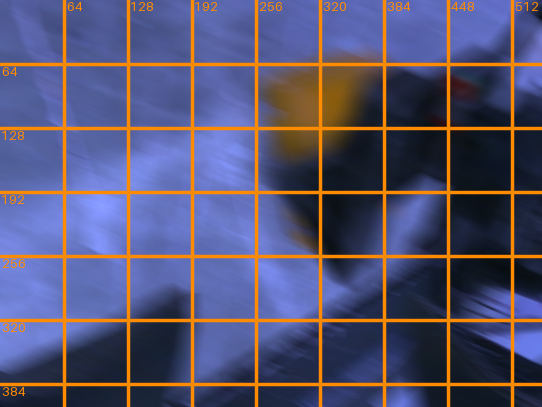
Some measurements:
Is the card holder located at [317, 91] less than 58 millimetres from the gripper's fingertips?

no

